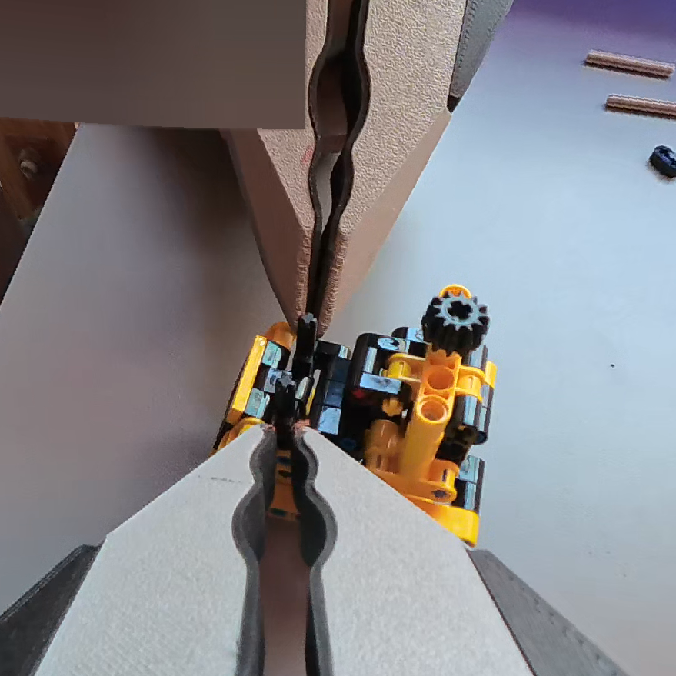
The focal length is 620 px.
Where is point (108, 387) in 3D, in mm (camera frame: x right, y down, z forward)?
(-76, 17, 203)

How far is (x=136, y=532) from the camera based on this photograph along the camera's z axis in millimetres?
92

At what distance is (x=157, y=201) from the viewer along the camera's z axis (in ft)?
0.859

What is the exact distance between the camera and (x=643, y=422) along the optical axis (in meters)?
0.211

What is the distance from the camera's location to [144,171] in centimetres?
27.3

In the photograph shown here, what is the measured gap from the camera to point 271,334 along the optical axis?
173 millimetres

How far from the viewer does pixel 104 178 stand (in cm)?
26.9

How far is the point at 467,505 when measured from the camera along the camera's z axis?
15.3 centimetres

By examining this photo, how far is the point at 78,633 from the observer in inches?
2.78

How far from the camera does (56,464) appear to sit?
18.2 centimetres

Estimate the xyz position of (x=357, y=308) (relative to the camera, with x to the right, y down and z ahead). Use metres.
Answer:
(0.006, -0.008, 0.233)
